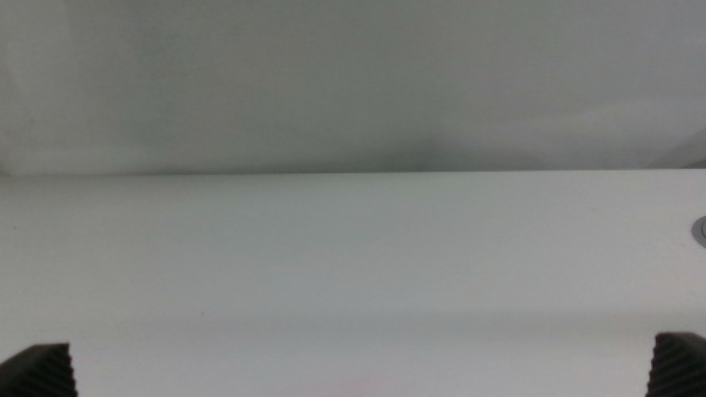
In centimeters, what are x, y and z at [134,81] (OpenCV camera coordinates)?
(-18.3, -9.8, 57.4)

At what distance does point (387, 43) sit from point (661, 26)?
0.702ft

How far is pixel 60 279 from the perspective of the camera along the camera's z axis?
1.571ft

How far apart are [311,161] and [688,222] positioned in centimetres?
30.4

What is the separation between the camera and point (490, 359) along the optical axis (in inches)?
15.39

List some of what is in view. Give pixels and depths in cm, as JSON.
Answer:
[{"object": "bare white table", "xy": [356, 280], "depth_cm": 46.3}]

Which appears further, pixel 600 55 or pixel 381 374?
pixel 600 55

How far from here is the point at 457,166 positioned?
0.616 meters

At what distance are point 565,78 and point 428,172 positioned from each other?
0.135 meters

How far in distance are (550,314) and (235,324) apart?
0.638 ft

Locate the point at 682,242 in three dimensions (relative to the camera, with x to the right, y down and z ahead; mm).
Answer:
(229, 31, 488)

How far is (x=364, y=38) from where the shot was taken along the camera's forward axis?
21.81 inches

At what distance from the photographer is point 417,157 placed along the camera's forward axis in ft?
2.006

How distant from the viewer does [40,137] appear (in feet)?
1.979

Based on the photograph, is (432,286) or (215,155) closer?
(432,286)

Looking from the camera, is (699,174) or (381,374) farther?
(699,174)

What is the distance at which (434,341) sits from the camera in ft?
1.333

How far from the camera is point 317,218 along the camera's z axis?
539mm
